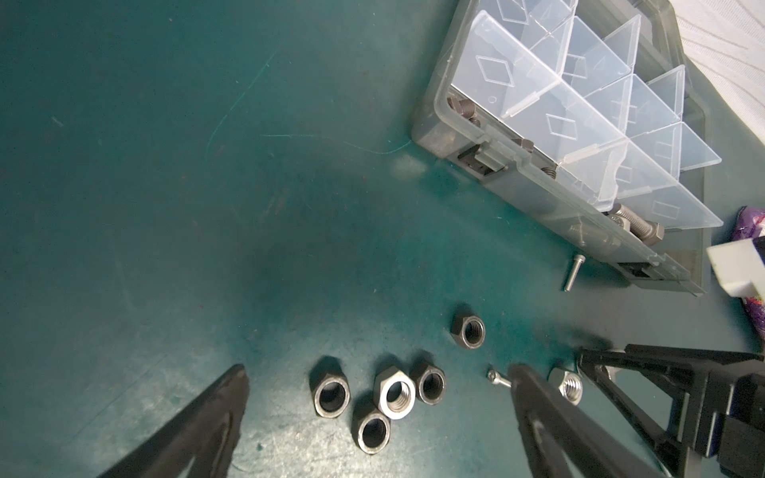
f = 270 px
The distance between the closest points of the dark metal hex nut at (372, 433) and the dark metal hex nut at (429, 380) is 2.2 centimeters.
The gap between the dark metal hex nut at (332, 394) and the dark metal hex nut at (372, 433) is 1.2 centimeters.
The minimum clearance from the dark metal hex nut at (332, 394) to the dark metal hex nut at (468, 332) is 8.0 centimeters.
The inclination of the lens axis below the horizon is 67°.
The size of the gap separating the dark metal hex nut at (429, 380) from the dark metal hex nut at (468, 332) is 2.3 centimeters.
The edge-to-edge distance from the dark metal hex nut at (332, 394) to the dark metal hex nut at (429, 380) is 4.4 centimeters.
